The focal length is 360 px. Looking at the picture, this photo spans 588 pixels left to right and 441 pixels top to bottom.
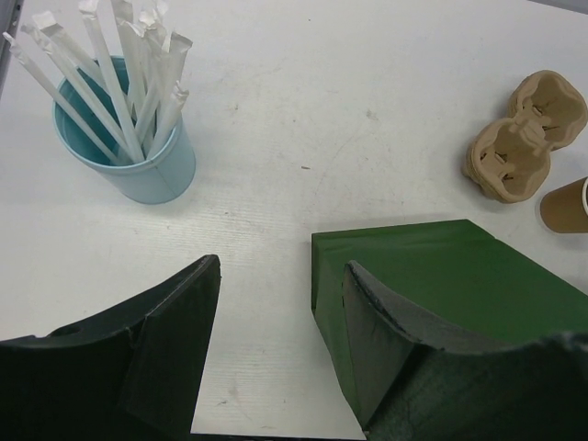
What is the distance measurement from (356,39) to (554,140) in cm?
32.4

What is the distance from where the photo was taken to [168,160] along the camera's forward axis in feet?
1.117

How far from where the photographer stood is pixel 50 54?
287 mm

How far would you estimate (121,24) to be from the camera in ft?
0.881

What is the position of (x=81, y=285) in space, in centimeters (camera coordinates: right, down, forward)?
(-25.3, 7.3, 43.0)

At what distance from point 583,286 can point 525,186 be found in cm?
20.1

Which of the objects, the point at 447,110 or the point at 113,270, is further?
the point at 447,110

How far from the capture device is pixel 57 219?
17.16 inches

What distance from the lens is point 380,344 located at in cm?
8.4

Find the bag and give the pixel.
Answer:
(441, 276)

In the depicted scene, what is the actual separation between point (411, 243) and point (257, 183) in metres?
0.210

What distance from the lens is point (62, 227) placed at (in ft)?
1.429

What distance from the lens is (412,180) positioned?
522 mm

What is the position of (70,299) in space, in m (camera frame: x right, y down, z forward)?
(-0.264, 0.090, 0.426)

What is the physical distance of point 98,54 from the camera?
0.303 meters

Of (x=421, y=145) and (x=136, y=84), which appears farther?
(x=421, y=145)

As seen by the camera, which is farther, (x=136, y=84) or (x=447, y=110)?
(x=447, y=110)

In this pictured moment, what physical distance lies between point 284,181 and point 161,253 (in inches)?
7.24
